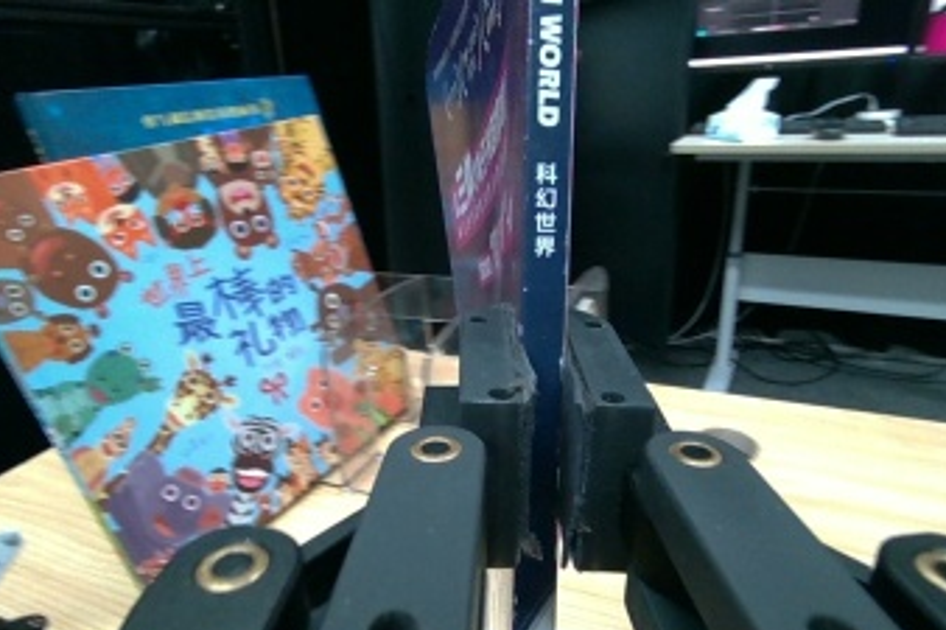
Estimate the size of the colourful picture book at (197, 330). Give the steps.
Physical size ≈ 25.4 cm
Endpoints: (112, 156), (284, 508)
Size in pixels = √((284 - 112)² + (508 - 156)²) = 392 px
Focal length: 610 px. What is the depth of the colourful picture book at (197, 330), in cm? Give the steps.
Depth = focal length · physical size / size in pixels = 610 · 25.4 / 392 = 39.5 cm
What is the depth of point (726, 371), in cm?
182.5
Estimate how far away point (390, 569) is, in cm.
5.2
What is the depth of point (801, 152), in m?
1.264
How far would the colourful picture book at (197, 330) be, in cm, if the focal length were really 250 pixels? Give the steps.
Depth = focal length · physical size / size in pixels = 250 · 25.4 / 392 = 16.2 cm
